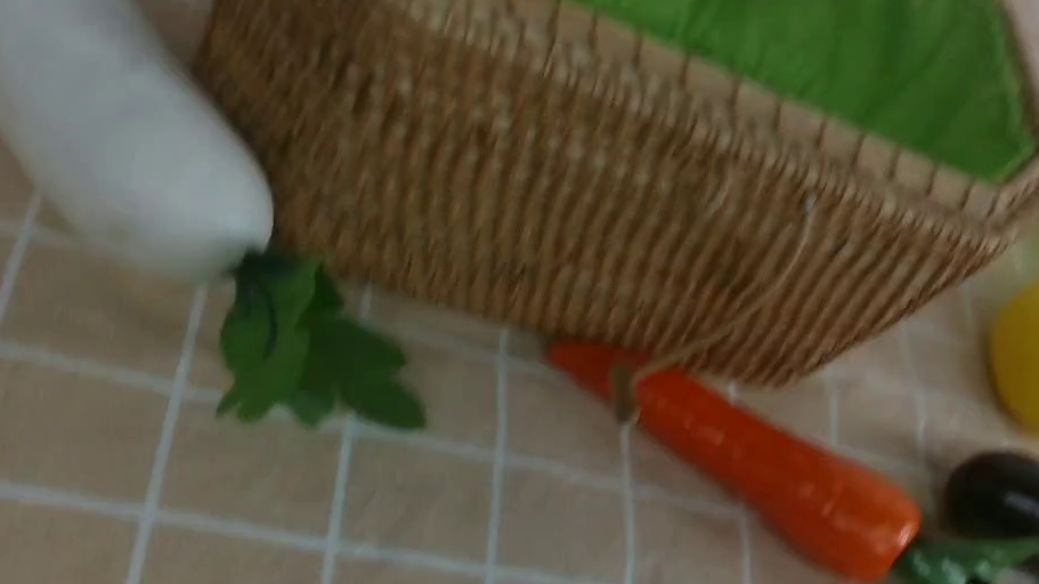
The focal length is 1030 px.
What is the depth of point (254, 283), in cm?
30.7
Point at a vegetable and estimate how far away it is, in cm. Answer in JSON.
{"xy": [1014, 500], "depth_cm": 41.2}
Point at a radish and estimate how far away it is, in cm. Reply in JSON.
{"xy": [141, 167], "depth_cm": 27.7}
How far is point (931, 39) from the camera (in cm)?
39.8
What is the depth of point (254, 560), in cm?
29.6
